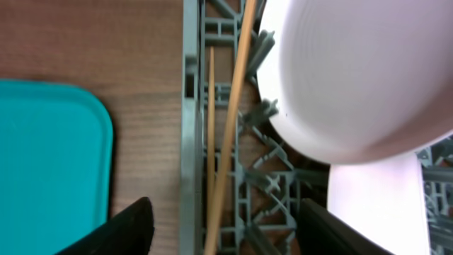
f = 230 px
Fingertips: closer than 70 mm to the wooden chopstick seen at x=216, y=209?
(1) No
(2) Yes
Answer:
(1)
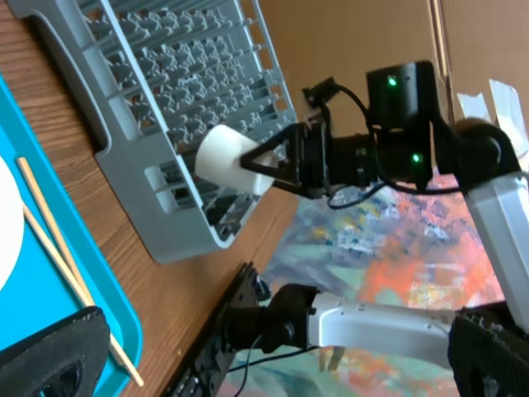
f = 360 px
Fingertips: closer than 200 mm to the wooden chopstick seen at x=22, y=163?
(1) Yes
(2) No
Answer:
(2)
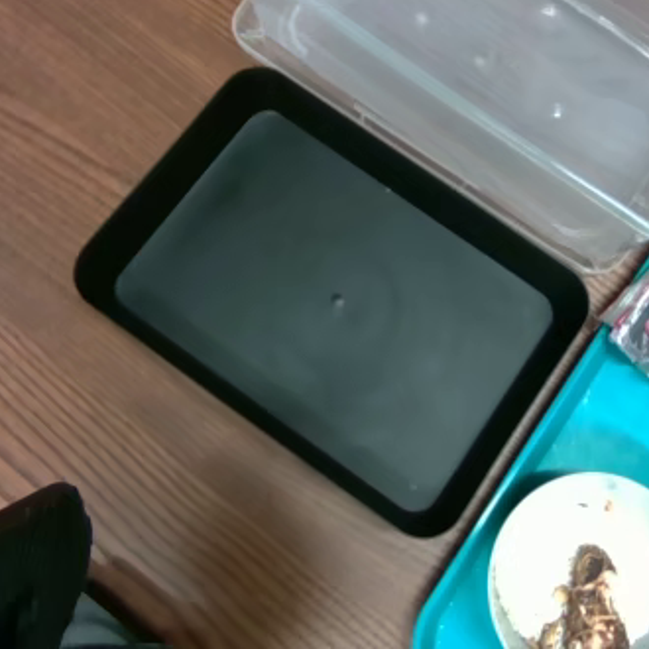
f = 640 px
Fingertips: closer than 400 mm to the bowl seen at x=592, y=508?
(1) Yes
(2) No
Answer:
(1)
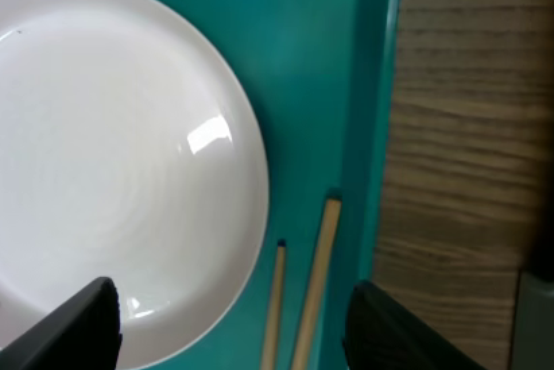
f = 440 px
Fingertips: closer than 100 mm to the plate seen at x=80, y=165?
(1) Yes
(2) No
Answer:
(2)
